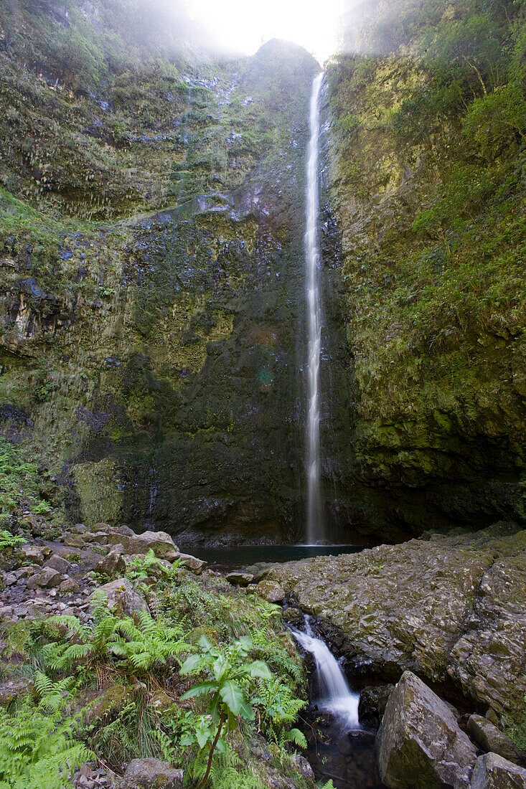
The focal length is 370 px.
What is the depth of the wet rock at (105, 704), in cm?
245.9
